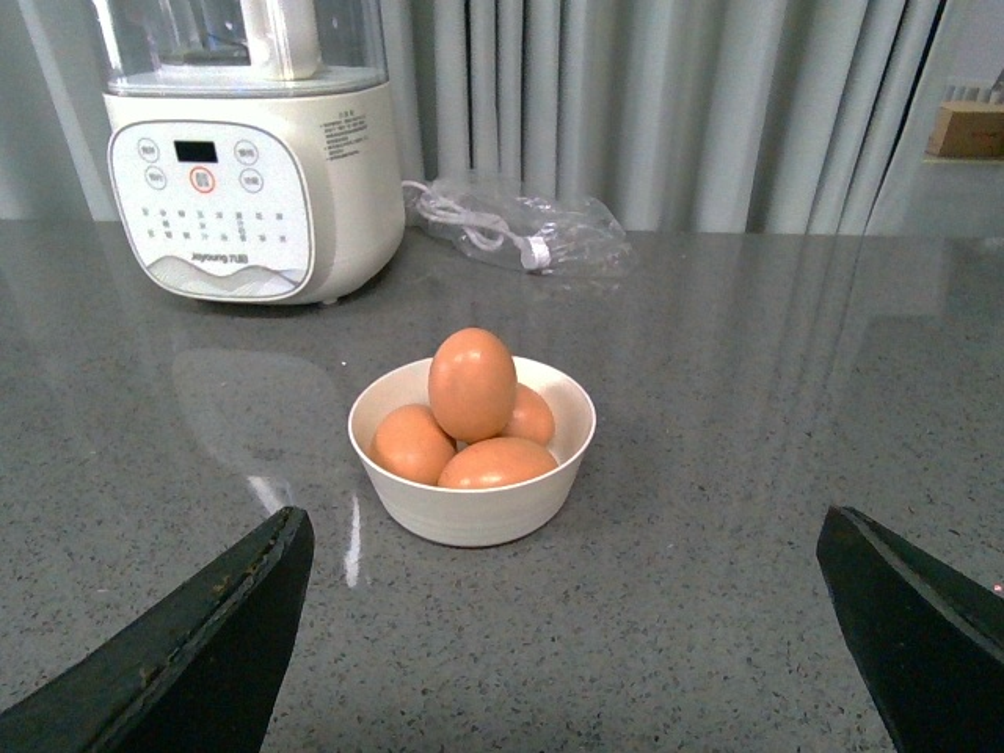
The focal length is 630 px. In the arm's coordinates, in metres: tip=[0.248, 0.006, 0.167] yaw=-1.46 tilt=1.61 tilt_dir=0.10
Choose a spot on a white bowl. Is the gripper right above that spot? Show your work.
White bowl: at (447, 516)
Going straight down, the gripper lands: below the picture
Gap right in the picture ≈ -0.034 m
Gap up in the picture ≈ 0.135 m
Picture right, in the arm's axes = (cos(yaw), sin(yaw)) = (cos(-1.46), sin(-1.46)) = (0.111, -0.994)
Picture up, in the arm's axes = (-sin(yaw), cos(yaw)) = (0.994, 0.111)
Move = gap right * picture right + gap up * picture up = -0.034 * (0.111, -0.994) + 0.135 * (0.994, 0.111) = (0.130, 0.049) m
Goal = tip + move = (0.248, 0.006) + (0.130, 0.049) = (0.378, 0.055) m
Length of the move = sqrt(0.130^2 + 0.049^2) = 0.139 m
Lined up (within 0.02 m)? 0.139 >= 0.02, so no
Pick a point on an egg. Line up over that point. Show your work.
Egg: at (472, 372)
Going straight down, the gripper lands: below the picture
Gap right in the picture ≈ -0.023 m
Gap up in the picture ≈ 0.174 m
Picture right, in the arm's axes = (cos(yaw), sin(yaw)) = (cos(-1.46), sin(-1.46)) = (0.111, -0.994)
Picture up, in the arm's axes = (-sin(yaw), cos(yaw)) = (0.994, 0.111)
Move = gap right * picture right + gap up * picture up = -0.023 * (0.111, -0.994) + 0.174 * (0.994, 0.111) = (0.170, 0.042) m
Goal = tip + move = (0.248, 0.006) + (0.170, 0.042) = (0.418, 0.048) m
Length of the move = sqrt(0.170^2 + 0.042^2) = 0.175 m
Lined up already (within 0.02 m)? 0.175 >= 0.02, so no
